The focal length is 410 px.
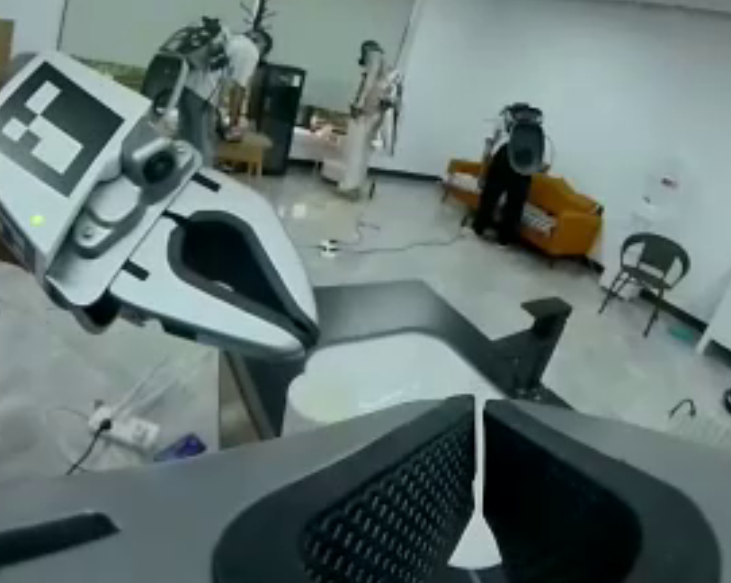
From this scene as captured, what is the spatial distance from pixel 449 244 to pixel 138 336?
2.334 meters

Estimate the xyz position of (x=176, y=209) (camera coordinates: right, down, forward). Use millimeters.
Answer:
(-104, -41, 223)

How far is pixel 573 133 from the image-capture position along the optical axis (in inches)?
134.73

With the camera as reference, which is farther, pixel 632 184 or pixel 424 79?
pixel 424 79

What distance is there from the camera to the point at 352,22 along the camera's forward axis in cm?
372.1

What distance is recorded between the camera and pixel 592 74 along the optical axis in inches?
123.10

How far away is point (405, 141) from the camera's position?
15.037ft

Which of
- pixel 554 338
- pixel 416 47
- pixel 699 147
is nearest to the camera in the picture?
pixel 554 338

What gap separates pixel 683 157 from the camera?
2571 mm

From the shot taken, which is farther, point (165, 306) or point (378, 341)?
point (378, 341)

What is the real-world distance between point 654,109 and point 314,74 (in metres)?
3.377

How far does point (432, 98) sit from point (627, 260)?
2909 mm

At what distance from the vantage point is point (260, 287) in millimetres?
247

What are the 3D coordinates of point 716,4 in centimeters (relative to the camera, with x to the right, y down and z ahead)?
(271.0, -222.7, 192.7)

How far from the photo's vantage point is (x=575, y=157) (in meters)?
3.452

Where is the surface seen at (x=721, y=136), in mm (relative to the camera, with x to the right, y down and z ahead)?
(2781, -1136, 2270)

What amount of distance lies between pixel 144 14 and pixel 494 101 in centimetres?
369.6

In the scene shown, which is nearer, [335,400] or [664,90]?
[335,400]

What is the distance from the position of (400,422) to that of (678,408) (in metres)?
1.647

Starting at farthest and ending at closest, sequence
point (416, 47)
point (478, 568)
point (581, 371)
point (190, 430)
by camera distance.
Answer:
1. point (416, 47)
2. point (581, 371)
3. point (190, 430)
4. point (478, 568)

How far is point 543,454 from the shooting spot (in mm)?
87

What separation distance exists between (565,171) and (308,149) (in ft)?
8.602

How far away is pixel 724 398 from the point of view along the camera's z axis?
192.0cm
